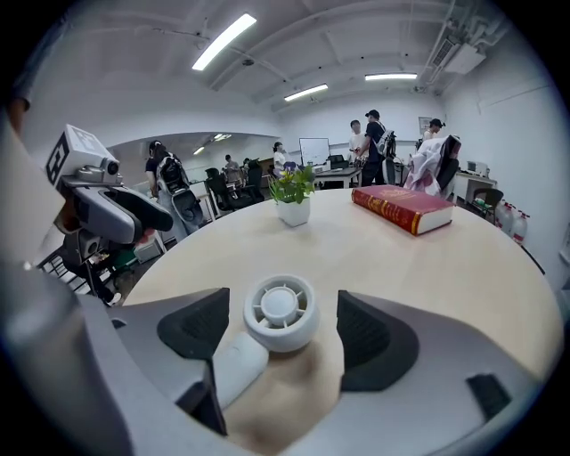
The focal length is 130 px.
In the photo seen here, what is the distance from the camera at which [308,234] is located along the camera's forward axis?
0.30 metres

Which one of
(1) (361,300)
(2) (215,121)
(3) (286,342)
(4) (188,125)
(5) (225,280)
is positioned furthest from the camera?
(2) (215,121)

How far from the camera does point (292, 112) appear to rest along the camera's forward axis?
441.5cm

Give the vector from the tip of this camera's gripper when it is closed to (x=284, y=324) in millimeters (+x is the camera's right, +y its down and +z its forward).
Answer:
(6, 31, -7)

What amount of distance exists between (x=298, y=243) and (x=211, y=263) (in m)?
0.19

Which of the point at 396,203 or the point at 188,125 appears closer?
the point at 396,203

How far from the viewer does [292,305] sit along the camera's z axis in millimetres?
110

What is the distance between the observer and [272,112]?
172.43 inches

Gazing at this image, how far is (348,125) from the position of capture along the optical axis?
3703 mm

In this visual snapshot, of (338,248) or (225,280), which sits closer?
(225,280)

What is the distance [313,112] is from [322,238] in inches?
226.78

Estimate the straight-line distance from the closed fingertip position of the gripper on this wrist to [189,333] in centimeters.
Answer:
7.3

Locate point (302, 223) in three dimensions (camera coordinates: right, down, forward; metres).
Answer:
(0.045, -0.005, 0.359)

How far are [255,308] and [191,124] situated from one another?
4.00m

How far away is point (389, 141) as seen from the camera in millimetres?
1572

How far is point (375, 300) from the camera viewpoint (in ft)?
0.19

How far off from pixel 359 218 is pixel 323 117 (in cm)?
548.3

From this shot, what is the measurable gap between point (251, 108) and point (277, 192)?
5186 millimetres

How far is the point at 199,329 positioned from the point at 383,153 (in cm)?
252.3

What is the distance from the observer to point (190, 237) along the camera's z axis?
41.2 centimetres

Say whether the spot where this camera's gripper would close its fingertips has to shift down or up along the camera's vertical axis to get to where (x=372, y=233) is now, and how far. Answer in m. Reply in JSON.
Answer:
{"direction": "up", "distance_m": 0.036}

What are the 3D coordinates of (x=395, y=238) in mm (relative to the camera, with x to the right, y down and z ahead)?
(223, 25, 227)

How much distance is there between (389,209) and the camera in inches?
10.94

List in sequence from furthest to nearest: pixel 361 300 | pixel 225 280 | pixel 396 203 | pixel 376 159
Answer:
pixel 376 159, pixel 396 203, pixel 225 280, pixel 361 300

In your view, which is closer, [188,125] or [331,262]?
[331,262]

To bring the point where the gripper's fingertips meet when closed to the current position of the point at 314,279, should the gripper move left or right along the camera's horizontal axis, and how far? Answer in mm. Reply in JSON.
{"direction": "right", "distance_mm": 49}

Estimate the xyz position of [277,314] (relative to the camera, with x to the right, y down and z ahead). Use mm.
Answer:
(-7, 77, 104)
